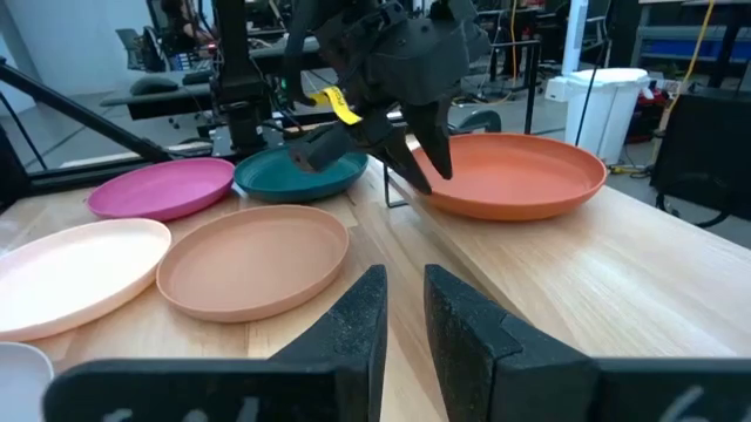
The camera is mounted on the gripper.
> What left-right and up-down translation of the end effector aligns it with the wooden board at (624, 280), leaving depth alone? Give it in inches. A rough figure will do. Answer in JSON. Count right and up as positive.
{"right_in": 7, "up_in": -3}
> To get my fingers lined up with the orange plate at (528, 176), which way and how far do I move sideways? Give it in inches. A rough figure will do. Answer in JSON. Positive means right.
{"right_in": 6}
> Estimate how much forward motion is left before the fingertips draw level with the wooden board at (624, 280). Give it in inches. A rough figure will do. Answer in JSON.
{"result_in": 5}
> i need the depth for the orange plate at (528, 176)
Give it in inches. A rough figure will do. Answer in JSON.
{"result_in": 17}
